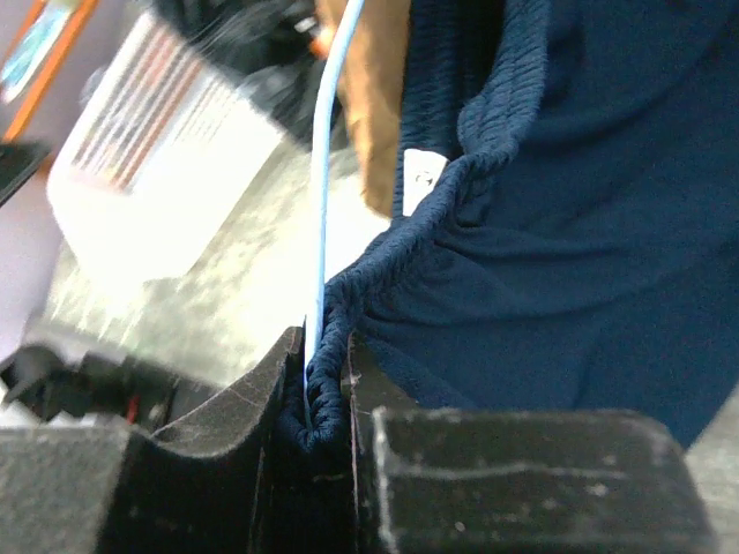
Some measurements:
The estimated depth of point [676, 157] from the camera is 25.7 centimetres.
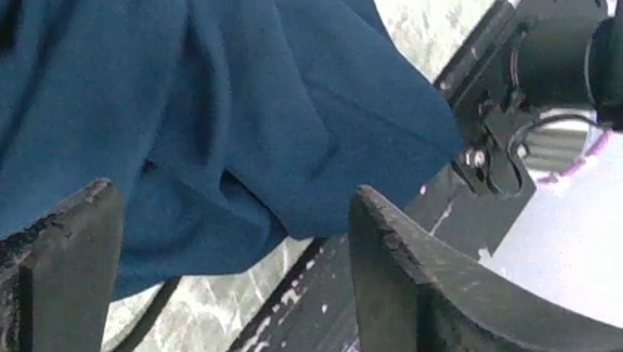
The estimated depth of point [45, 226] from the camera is 10.9 centimetres.
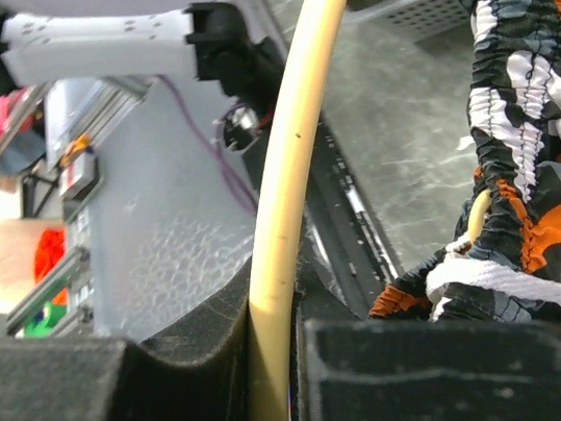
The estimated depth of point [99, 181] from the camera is 87.7 centimetres.
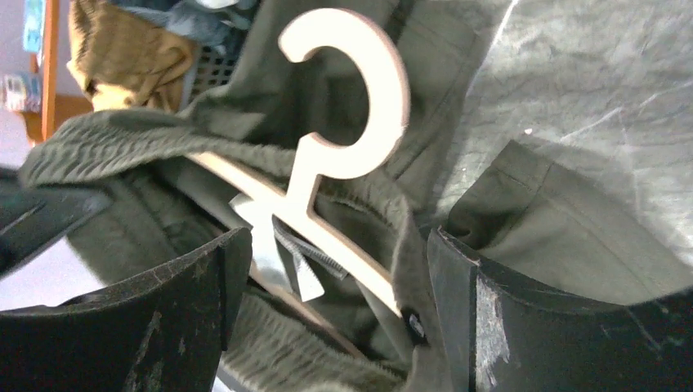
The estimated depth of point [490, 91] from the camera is 23.2 centimetres.
